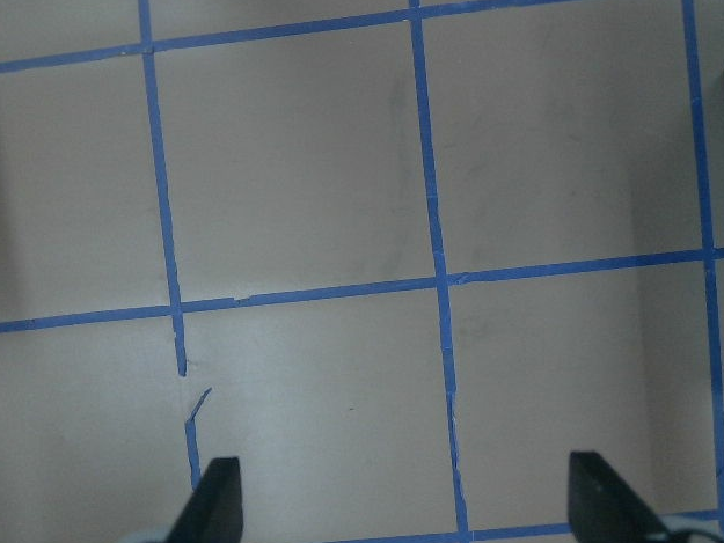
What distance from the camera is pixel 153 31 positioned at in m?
0.49

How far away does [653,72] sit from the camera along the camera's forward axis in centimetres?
47.1

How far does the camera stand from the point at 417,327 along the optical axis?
0.49m

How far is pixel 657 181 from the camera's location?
1.563ft

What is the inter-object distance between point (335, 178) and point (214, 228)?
4.73 inches

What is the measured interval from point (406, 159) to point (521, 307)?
0.17m

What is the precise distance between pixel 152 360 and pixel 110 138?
8.26 inches

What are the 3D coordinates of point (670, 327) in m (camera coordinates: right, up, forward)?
(0.277, -0.050, 0.484)

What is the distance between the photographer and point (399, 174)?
1.596 feet

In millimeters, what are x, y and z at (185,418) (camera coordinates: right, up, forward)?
(-166, -139, 508)

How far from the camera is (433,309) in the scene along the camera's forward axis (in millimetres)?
492

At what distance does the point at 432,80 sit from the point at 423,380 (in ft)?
0.89

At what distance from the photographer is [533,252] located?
0.48m

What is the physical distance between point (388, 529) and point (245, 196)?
1.111 ft

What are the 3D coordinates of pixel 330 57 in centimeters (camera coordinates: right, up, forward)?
(-2.8, 19.2, 48.3)

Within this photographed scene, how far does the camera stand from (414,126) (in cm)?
48.3

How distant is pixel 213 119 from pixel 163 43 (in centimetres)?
8.2

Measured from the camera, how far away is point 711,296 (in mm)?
480
